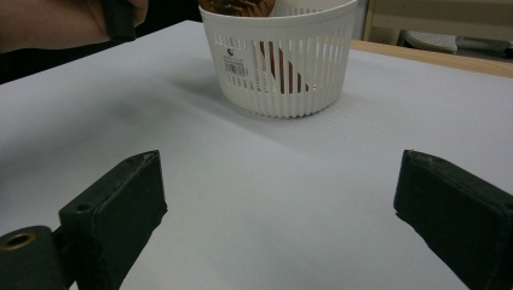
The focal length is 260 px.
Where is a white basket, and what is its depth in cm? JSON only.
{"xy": [300, 38], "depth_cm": 21.7}
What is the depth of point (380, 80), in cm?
32.1
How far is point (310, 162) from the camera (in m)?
0.224
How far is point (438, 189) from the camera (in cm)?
7.5
